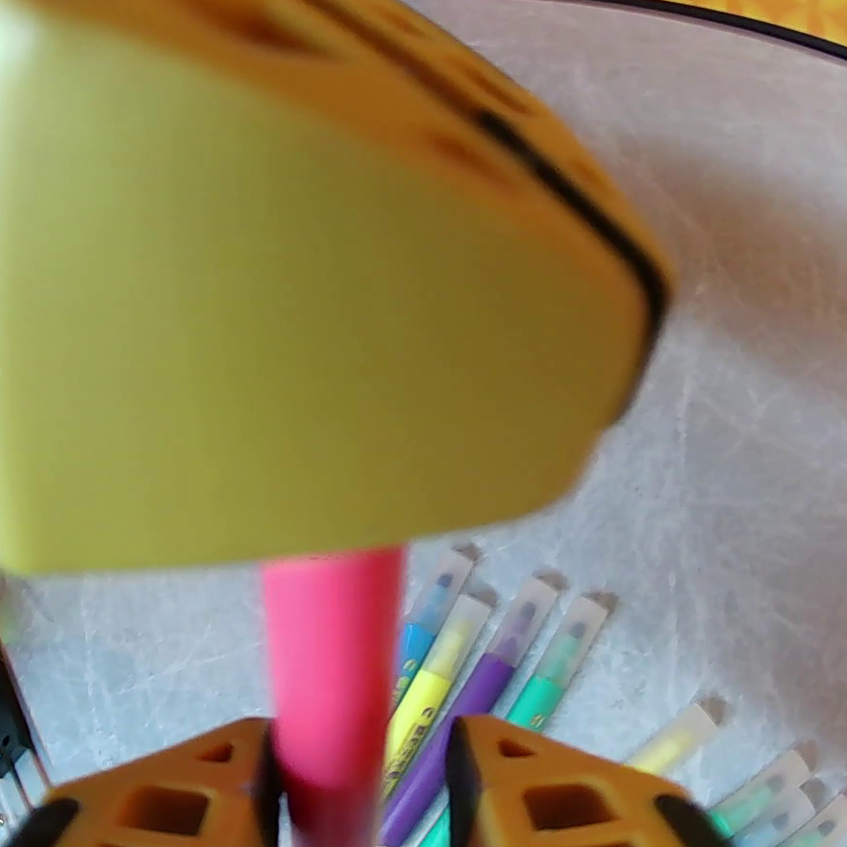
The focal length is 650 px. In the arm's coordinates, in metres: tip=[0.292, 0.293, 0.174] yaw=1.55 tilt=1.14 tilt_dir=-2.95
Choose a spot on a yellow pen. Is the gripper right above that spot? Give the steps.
Yellow pen: at (416, 711)
Going straight down, the gripper lands at: (364, 726)
Gap right in the picture: about -0.047 m (as if seen from straight overhead; perspective puts the point's pixel right of the landing spot)
Gap up in the picture: about 0.025 m
Picture right, in the arm's axes = (cos(yaw), sin(yaw)) = (cos(1.55), sin(1.55)) = (0.021, 1.000)
Picture up, in the arm's axes = (-sin(yaw), cos(yaw)) = (-1.000, 0.021)
Move = gap right * picture right + gap up * picture up = -0.047 * (0.021, 1.000) + 0.025 * (-1.000, 0.021) = (-0.026, -0.046) m
New position = tip + move = (0.292, 0.293) + (-0.026, -0.046) = (0.266, 0.247) m
Distance to move = sqrt((-0.026)^2 + (-0.046)^2) = 0.053 m
Lined up (within 0.02 m)? 0.053 >= 0.02, so no
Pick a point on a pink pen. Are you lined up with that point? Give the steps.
Pink pen: at (331, 609)
Going straight down, the gripper lands at: (364, 726)
Gap right in the picture: about 0.014 m (as if seen from straight overhead; perspective puts the point's pixel left of the landing spot)
Gap up in the picture: about 0.007 m
Picture right, in the arm's axes = (cos(yaw), sin(yaw)) = (cos(1.55), sin(1.55)) = (0.021, 1.000)
Picture up, in the arm's axes = (-sin(yaw), cos(yaw)) = (-1.000, 0.021)
Move = gap right * picture right + gap up * picture up = 0.014 * (0.021, 1.000) + 0.007 * (-1.000, 0.021) = (-0.007, 0.014) m
New position = tip + move = (0.292, 0.293) + (-0.007, 0.014) = (0.285, 0.307) m
Distance to move = sqrt((-0.007)^2 + 0.014^2) = 0.016 m
Lined up (within 0.02 m)? 0.016 < 0.02, so yes
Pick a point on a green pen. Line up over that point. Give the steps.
Green pen: at (570, 643)
Going straight down, the gripper lands at: (364, 726)
Gap right in the picture: about 0.018 m
Gap up in the picture: about 0.043 m
Picture right, in the arm's axes = (cos(yaw), sin(yaw)) = (cos(1.55), sin(1.55)) = (0.021, 1.000)
Picture up, in the arm's axes = (-sin(yaw), cos(yaw)) = (-1.000, 0.021)
Move = gap right * picture right + gap up * picture up = 0.018 * (0.021, 1.000) + 0.043 * (-1.000, 0.021) = (-0.043, 0.019) m
New position = tip + move = (0.292, 0.293) + (-0.043, 0.019) = (0.249, 0.312) m
Distance to move = sqrt((-0.043)^2 + 0.019^2) = 0.047 m
Lined up before the move (within 0.02 m)? 0.047 >= 0.02, so no
